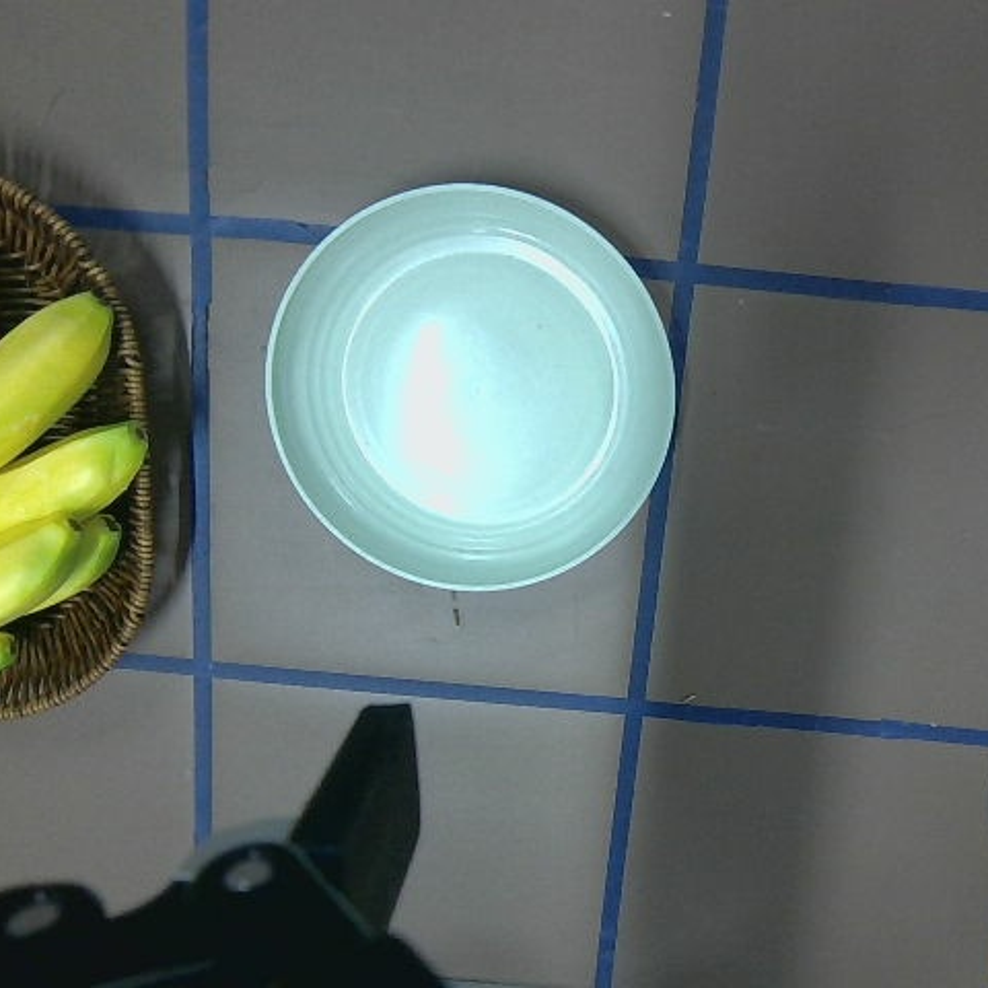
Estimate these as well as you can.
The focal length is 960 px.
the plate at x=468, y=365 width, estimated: 7.7 inches
